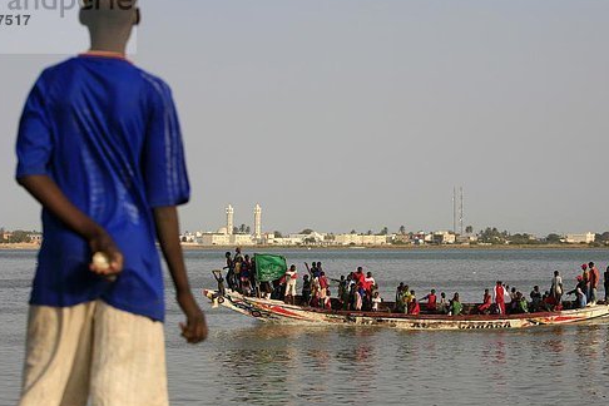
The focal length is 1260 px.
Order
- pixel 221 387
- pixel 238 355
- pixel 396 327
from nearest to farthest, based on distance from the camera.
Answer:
1. pixel 221 387
2. pixel 238 355
3. pixel 396 327

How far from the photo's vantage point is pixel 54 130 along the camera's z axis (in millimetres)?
4081

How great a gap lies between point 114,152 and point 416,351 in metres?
28.8

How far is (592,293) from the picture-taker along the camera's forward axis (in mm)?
42278

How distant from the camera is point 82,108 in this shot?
407cm

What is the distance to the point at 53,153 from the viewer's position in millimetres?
4088

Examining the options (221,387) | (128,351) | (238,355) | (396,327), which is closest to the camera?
(128,351)

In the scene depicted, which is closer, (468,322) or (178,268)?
(178,268)

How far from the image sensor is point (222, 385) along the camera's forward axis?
2478 cm

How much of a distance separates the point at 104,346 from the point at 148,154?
64 centimetres

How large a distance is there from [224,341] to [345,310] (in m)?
4.44

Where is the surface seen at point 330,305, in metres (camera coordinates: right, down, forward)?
(0.82, 3.26, 40.25)

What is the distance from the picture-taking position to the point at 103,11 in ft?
14.0

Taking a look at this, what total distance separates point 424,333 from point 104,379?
113ft

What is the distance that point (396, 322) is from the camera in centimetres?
3847

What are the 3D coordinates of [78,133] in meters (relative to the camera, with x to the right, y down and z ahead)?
(-0.73, -0.22, 4.07)

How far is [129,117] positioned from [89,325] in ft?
2.24

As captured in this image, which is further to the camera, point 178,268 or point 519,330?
point 519,330

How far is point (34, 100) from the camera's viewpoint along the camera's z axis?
4086 mm

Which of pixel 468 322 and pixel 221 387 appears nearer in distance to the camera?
pixel 221 387

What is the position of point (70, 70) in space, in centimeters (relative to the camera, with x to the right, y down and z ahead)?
(-76, -43, 411)

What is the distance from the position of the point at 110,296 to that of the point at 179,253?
29 centimetres

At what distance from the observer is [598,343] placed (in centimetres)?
3514
